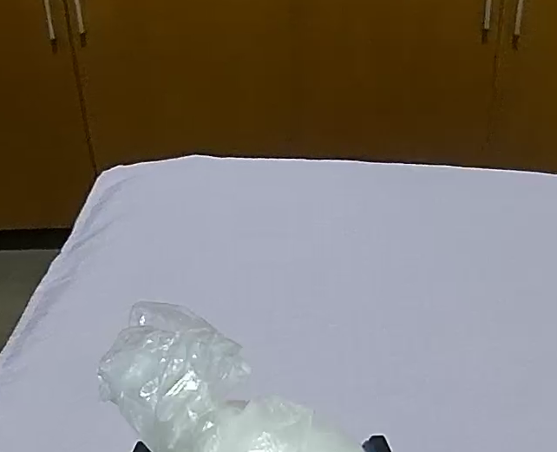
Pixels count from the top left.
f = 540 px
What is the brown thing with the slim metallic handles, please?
It appears to be a set of wooden cupboard doors.
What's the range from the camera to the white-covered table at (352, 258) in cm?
24.9 cm.
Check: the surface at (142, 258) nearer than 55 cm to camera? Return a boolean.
True
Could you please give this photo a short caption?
Gripper view of a covered surface
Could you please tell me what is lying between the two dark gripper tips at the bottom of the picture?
It is a crumpled, translucent plastic bag or wrapping.
